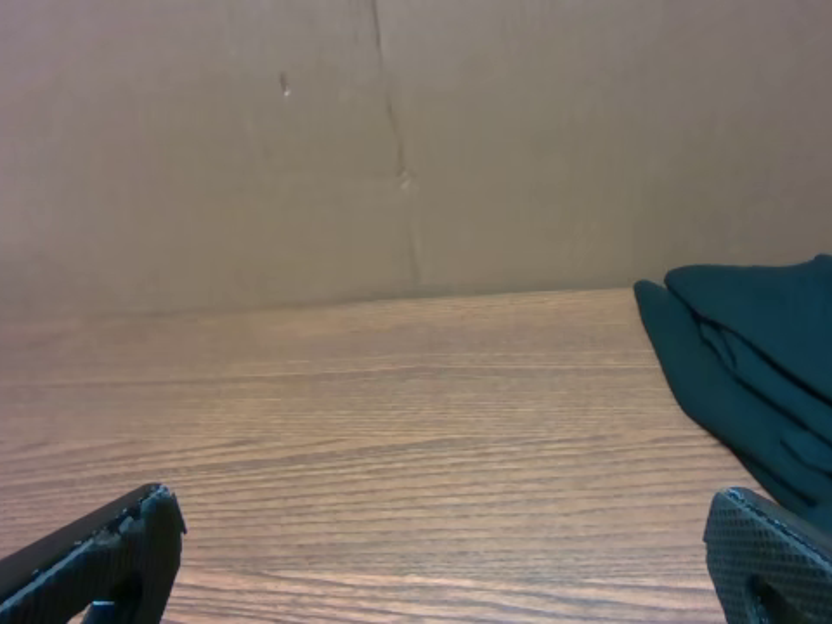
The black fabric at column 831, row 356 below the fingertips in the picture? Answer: No.
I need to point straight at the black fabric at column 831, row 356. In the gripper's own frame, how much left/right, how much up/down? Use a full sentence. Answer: The sideways and vertical offset from the gripper's axis to the black fabric at column 831, row 356 is 11.2 inches to the right and 5.1 inches down.
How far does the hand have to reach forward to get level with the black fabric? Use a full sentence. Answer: Only counting the approach direction, the black fabric is forward of the fingertip plane by 11.4 inches.
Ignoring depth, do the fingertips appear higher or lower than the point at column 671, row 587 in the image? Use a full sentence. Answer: In the image, the fingertips appear higher than the point at column 671, row 587.
